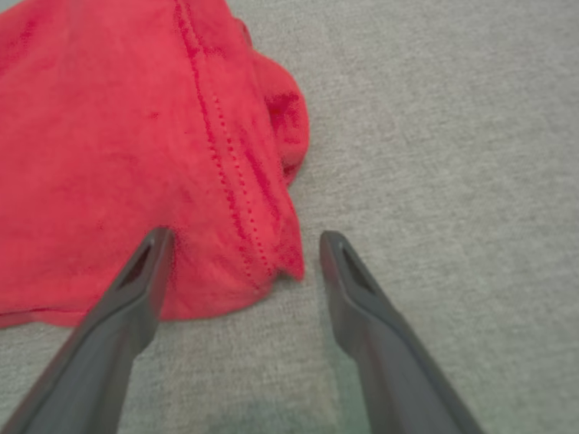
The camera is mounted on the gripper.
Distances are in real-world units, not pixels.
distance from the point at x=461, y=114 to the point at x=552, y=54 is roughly five centimetres
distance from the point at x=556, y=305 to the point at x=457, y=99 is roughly eight centimetres
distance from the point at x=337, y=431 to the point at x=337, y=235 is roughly five centimetres
